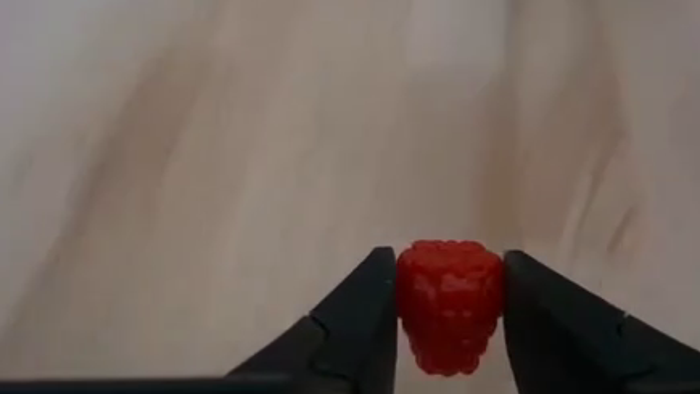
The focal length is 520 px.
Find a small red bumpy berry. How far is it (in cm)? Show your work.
Location: (448, 270)
Endpoints: (449, 242), (449, 375)
Span in the image = 375 - 242 = 133 px
Actual span ≈ 2.7 cm
Distance = focal length × actual span / span in the image = 520 × 2.7 / 133 = 10.6 cm
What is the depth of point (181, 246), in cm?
15.5
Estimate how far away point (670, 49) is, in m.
0.248
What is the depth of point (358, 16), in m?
0.226
